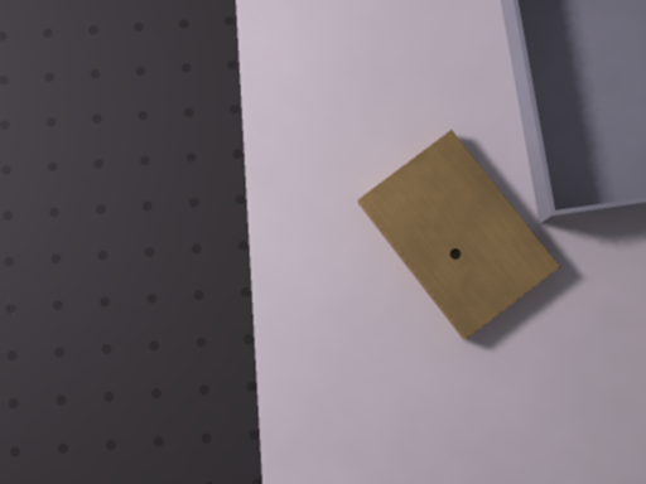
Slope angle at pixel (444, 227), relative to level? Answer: 0 deg
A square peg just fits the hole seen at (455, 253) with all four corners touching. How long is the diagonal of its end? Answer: 0.2 inches
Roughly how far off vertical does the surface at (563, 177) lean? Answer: 90 deg
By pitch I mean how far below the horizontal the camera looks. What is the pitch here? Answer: 83 deg
